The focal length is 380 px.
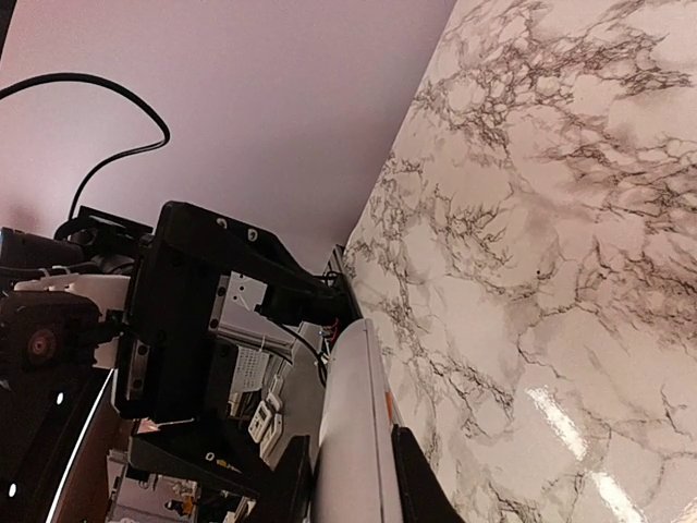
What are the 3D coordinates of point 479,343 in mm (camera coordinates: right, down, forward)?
(121, 73, 305)

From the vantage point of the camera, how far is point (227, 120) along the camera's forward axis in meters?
0.685

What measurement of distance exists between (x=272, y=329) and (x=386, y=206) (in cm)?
43.6

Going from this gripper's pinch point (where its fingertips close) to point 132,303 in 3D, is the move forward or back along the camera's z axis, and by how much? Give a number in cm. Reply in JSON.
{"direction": "forward", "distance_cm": 7.2}

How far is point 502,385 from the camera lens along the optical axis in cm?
26.2

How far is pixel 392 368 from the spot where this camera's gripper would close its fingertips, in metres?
0.351

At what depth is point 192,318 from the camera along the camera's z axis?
186 millimetres

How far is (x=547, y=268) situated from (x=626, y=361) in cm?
10.3

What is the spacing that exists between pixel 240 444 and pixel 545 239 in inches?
10.24

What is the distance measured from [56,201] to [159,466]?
2.666ft

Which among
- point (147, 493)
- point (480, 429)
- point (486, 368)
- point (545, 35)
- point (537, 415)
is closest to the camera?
point (537, 415)

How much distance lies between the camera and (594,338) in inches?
7.80

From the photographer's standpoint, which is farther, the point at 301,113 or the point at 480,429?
the point at 301,113

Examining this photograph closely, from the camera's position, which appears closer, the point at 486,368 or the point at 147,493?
the point at 486,368

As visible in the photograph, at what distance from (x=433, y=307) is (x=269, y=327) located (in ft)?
1.850

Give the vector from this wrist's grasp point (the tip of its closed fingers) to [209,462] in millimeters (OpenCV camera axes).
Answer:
(-64, 44, 58)

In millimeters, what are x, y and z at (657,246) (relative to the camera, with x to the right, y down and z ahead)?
(190, -7, 169)

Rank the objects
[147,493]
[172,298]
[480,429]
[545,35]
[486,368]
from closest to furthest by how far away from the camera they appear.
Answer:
[172,298]
[480,429]
[486,368]
[545,35]
[147,493]

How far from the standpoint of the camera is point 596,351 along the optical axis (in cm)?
19.3

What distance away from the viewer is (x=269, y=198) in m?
0.760

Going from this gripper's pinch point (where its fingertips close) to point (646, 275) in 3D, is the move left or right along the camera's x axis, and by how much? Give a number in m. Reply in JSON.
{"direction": "right", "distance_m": 0.181}

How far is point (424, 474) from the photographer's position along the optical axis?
0.070 m

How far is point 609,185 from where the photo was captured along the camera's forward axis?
0.215 meters

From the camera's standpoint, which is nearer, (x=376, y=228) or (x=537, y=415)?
(x=537, y=415)

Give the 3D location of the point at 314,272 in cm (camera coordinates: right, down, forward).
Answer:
(-5.8, 3.2, 85.1)

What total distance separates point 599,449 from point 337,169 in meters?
0.678

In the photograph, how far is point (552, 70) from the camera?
299mm
